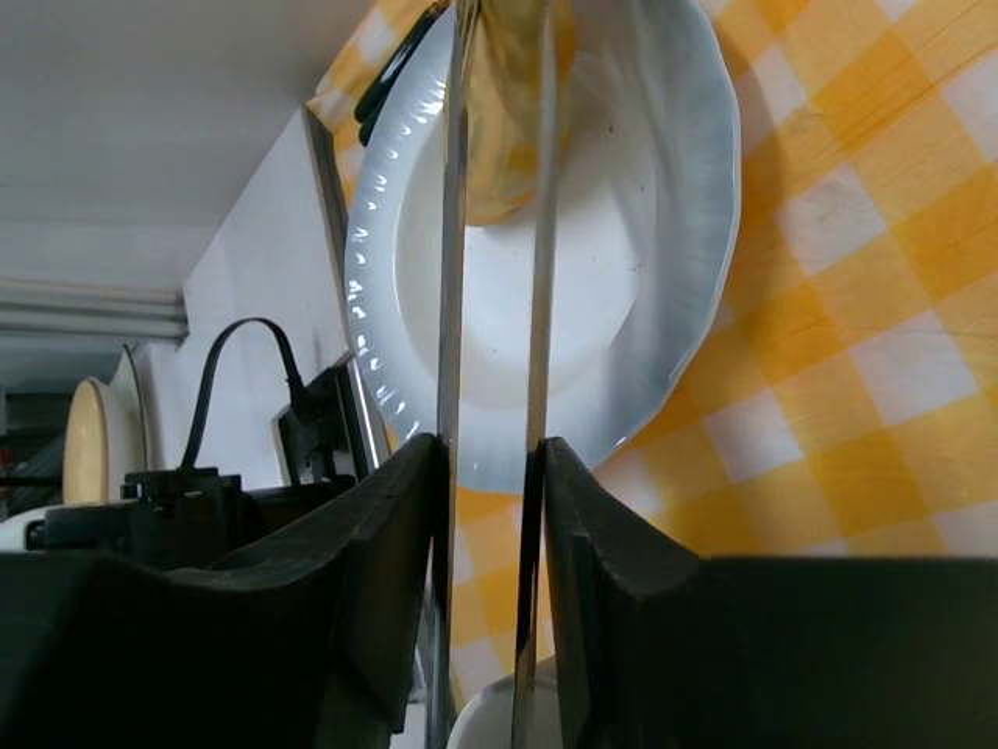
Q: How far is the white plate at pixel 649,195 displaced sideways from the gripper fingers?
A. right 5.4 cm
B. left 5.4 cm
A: A
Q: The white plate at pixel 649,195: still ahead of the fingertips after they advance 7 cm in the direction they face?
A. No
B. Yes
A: B
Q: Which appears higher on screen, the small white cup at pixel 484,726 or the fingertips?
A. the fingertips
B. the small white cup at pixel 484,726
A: A
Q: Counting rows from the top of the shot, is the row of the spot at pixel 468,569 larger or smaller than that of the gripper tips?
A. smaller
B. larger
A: B
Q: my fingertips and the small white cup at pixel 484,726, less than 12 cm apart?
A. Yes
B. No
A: A
